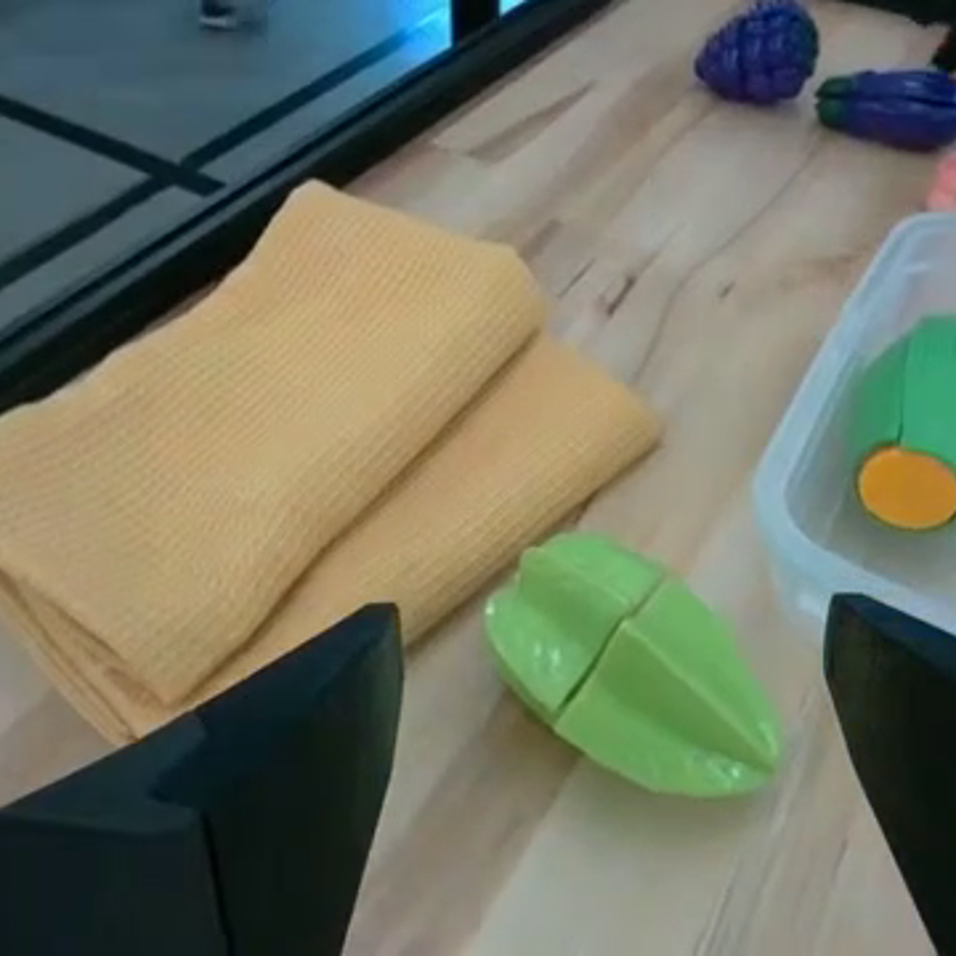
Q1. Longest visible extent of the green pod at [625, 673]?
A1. 7.5 centimetres.

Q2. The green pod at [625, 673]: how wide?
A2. 4.6 centimetres.

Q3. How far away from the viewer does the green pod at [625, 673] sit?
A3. 20.1 centimetres.

